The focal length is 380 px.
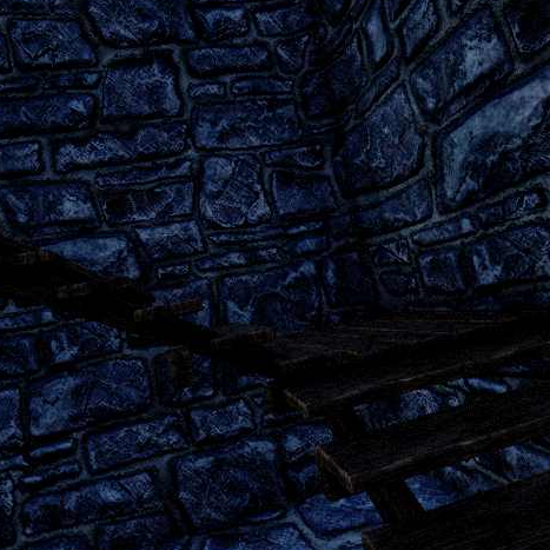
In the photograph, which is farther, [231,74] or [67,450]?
[231,74]

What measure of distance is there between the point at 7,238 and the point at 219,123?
106 inches

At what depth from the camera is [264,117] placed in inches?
168

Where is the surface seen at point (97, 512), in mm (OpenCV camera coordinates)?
(-1695, 2258, 3404)

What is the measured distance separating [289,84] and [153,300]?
9.52ft

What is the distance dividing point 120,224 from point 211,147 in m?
1.27

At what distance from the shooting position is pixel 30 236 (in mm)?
3527

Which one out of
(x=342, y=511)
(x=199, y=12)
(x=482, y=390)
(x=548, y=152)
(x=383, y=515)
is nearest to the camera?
(x=383, y=515)

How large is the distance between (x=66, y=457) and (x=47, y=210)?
2396mm

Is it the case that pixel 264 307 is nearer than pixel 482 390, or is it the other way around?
pixel 482 390

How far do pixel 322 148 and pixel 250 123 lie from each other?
86cm

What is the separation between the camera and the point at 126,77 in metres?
3.93

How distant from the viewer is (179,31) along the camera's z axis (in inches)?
163

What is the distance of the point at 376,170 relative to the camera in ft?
12.9

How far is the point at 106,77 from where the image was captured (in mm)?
3881

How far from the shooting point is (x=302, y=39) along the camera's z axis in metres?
4.42

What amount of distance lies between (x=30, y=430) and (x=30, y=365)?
23.6 inches

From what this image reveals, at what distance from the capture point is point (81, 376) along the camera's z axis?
3.50 metres

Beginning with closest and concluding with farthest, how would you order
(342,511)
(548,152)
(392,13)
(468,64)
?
(548,152) < (468,64) < (392,13) < (342,511)

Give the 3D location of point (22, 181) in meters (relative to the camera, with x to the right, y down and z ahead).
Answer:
(-2.50, -0.92, 3.57)

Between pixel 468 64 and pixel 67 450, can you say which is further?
pixel 67 450

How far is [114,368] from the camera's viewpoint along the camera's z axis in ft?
11.8

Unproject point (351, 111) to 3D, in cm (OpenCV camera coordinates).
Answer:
(80, -175, 415)
